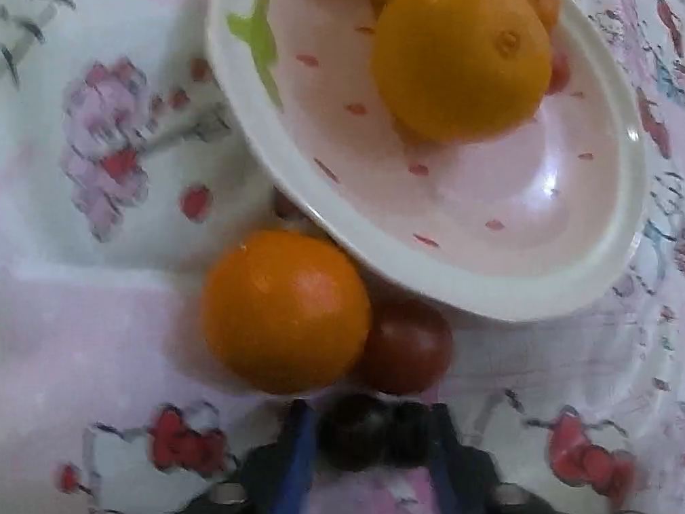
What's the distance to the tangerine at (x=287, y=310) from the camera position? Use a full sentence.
The estimated depth of the tangerine at (x=287, y=310) from the camera is 0.091 m.
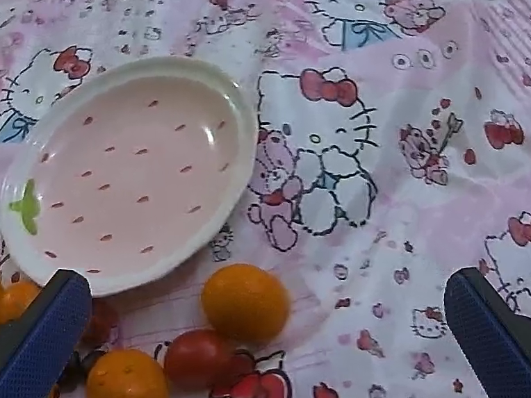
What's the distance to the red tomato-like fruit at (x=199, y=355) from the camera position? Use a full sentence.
The estimated depth of the red tomato-like fruit at (x=199, y=355) from the camera is 0.190 m.
